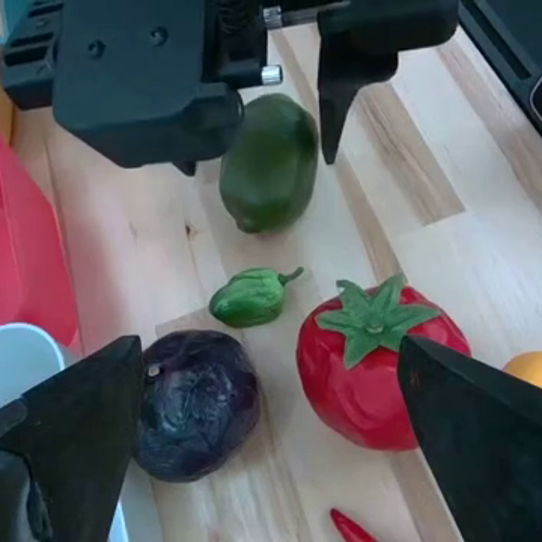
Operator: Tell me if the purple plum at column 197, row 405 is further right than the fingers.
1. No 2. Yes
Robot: 1
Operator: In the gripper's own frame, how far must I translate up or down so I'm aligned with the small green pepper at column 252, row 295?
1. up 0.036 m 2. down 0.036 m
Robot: 2
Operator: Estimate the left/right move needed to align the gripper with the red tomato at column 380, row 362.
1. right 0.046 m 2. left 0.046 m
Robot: 1
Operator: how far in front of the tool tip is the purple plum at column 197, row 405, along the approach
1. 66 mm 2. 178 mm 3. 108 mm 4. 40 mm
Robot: 1
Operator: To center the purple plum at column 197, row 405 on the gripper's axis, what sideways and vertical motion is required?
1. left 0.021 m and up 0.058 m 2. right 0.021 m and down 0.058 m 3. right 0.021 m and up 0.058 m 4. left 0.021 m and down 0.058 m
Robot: 4
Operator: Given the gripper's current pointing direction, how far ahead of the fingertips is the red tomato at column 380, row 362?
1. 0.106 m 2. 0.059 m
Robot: 2
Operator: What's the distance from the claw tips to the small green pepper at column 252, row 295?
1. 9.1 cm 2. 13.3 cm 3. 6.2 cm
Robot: 2
